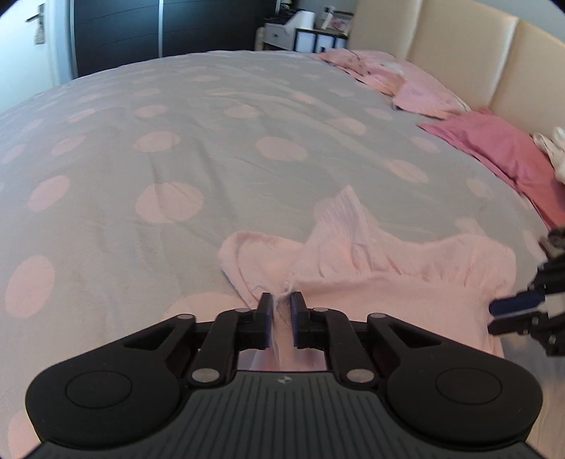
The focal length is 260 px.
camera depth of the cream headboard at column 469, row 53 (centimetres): 64
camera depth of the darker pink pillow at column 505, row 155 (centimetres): 45
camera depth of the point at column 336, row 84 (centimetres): 68
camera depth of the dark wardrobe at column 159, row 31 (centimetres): 131
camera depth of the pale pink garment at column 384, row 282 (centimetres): 17
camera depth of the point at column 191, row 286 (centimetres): 19
